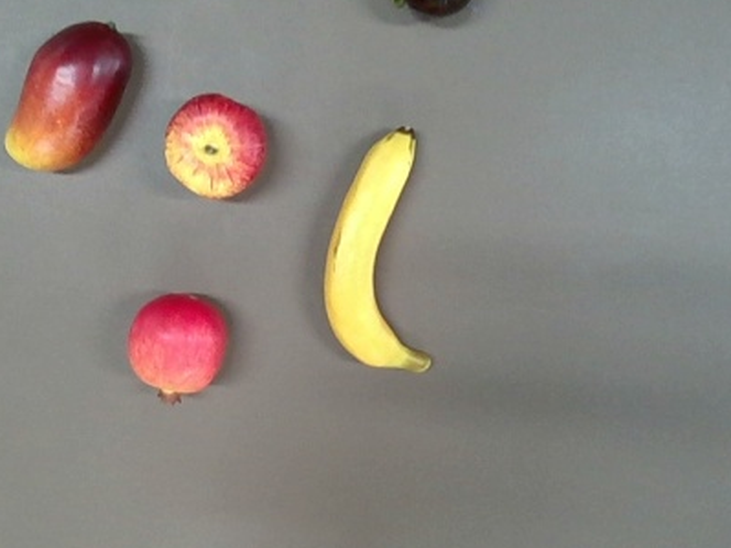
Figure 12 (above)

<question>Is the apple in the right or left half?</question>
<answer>Left.</answer>
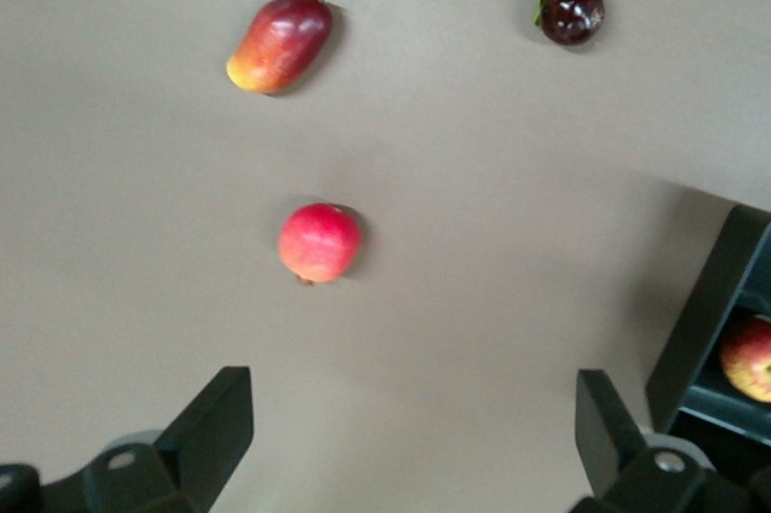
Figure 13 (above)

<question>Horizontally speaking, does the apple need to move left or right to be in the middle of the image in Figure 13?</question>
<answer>Left.</answer>
